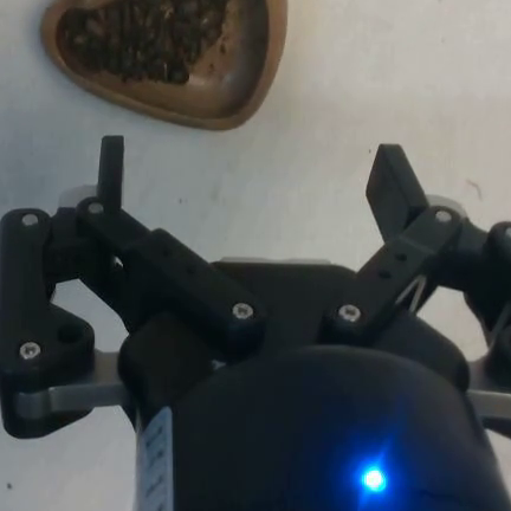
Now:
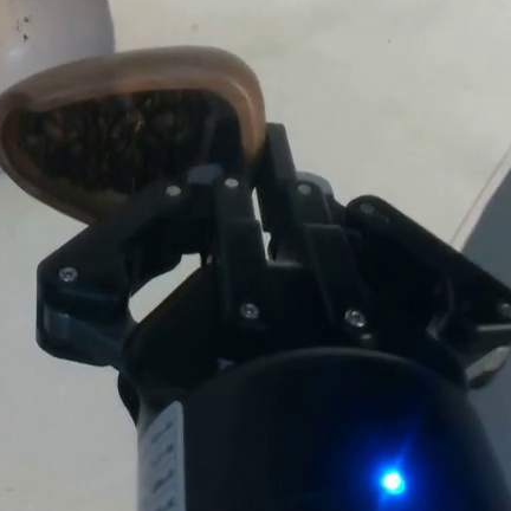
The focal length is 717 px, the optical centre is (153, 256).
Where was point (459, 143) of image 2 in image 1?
out of view
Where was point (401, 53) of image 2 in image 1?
out of view
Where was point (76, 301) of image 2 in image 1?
moved
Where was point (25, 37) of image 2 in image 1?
out of view
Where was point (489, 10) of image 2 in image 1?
out of view
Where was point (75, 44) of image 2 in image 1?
out of view
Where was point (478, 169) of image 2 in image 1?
out of view
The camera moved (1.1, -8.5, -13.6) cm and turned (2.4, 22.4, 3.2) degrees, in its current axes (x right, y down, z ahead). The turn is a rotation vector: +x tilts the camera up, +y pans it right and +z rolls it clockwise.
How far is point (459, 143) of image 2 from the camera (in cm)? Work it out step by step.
In image 1: out of view, so can't triangulate
Depth ≈ 50.9 cm
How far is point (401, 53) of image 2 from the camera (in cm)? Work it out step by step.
In image 1: out of view, so can't triangulate
Depth ≈ 44.4 cm
